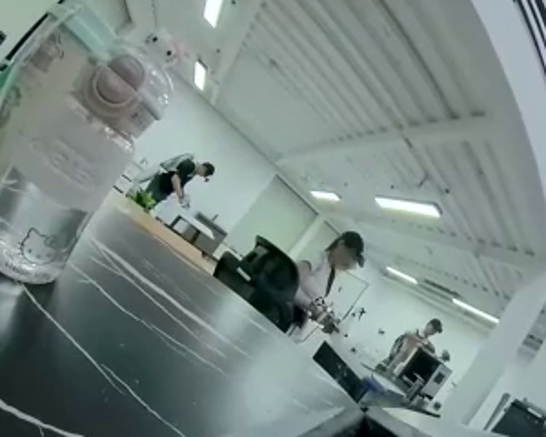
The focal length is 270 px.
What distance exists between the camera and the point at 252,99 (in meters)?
4.781

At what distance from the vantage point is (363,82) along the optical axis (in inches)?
101.68

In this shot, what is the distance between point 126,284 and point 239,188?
5.986 metres

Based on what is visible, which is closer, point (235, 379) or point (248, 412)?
point (248, 412)

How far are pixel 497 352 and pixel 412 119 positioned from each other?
2422mm

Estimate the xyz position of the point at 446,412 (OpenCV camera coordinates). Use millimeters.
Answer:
(1447, 1706, 1689)

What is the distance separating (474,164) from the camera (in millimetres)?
2167

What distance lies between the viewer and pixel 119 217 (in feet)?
1.670

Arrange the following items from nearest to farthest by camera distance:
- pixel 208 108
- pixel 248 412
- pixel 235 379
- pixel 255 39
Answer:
pixel 248 412, pixel 235 379, pixel 255 39, pixel 208 108

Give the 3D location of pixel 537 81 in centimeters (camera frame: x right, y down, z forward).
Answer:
(159.7, -102.5, 121.2)

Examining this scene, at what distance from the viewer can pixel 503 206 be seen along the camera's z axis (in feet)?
7.194

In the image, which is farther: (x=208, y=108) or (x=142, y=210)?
(x=208, y=108)

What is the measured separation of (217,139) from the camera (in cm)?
597.9

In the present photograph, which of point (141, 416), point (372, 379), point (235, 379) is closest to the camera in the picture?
point (141, 416)

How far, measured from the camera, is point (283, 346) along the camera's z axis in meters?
0.441

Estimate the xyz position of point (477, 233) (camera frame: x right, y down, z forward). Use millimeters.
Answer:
(2621, 107, 2923)

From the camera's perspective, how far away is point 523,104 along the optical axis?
1206mm

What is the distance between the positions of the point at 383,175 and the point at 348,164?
0.674 m

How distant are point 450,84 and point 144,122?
92.30 inches

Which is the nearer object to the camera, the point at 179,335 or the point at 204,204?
the point at 179,335

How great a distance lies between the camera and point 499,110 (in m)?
1.344

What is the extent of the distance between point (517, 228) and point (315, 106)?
2.914m

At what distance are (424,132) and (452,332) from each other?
3831mm
